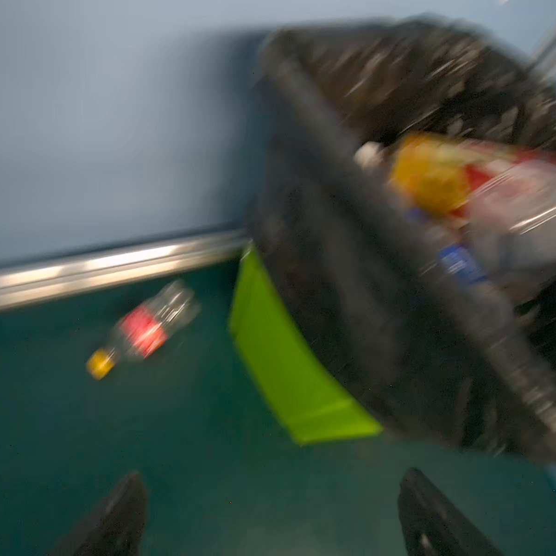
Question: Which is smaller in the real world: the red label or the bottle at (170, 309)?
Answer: the red label

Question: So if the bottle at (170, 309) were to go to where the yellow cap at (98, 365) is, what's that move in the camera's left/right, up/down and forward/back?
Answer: 0.096 metres left, 0.071 metres down and 0.005 metres back

